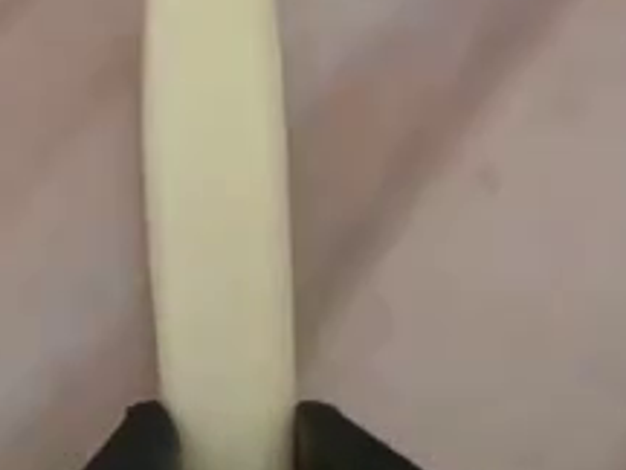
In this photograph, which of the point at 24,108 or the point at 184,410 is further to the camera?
the point at 24,108

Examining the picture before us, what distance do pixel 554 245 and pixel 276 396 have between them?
39 millimetres

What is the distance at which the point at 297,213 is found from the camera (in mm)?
113

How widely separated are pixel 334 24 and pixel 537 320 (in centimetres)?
4.7

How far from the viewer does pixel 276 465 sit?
0.095m

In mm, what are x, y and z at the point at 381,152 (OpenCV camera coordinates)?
(8, -10, 119)

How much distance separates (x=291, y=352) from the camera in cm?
10.1

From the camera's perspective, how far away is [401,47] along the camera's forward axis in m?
0.127

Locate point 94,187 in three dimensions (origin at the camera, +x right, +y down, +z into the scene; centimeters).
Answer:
(-2.6, -0.6, 11.1)

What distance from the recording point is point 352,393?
0.103m

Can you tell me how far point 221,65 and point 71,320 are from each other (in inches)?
1.41

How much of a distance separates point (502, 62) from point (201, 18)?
0.129ft

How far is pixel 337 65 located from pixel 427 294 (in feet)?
0.111

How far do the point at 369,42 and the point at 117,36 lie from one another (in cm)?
3.3

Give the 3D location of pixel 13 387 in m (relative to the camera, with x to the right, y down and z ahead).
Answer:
(-0.033, 0.017, 0.100)

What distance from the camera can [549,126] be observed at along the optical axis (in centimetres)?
12.4

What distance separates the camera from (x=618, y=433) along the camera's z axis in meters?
0.105

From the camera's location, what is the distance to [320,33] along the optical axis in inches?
5.02

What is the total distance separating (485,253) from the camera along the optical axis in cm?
11.3

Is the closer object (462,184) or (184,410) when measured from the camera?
(184,410)
